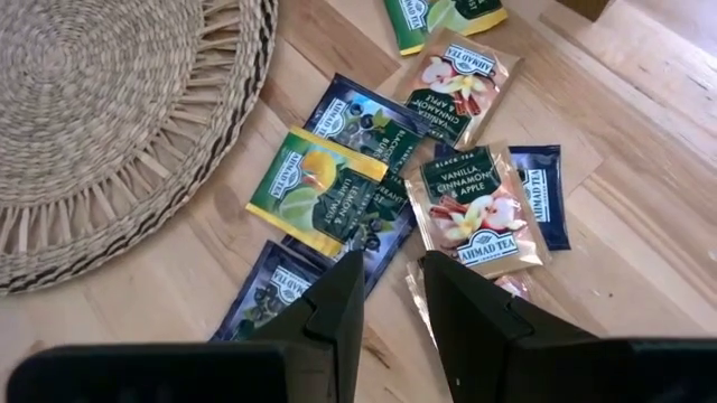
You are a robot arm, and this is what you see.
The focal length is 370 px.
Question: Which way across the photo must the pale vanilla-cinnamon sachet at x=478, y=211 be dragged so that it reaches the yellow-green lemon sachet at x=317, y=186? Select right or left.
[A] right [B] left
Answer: B

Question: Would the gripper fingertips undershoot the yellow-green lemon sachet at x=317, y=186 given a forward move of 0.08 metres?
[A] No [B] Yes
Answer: B

